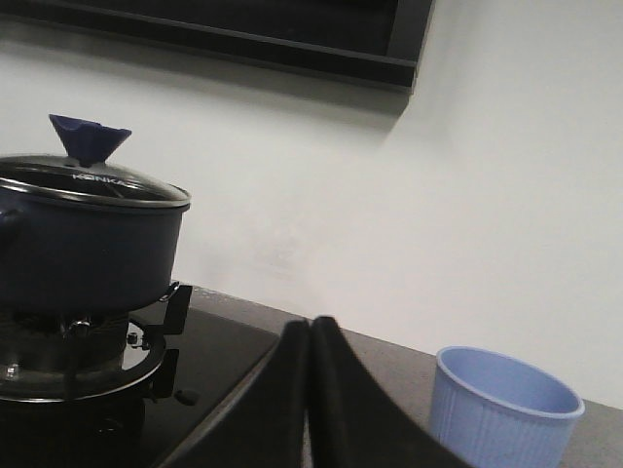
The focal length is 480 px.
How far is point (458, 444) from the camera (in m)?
0.266
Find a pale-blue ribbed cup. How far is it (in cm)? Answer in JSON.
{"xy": [501, 409], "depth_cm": 24.7}
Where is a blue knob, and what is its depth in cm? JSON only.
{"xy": [89, 138], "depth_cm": 37.5}
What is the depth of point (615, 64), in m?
0.533
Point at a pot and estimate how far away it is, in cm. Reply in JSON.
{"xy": [83, 245], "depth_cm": 32.5}
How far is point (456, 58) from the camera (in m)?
0.566
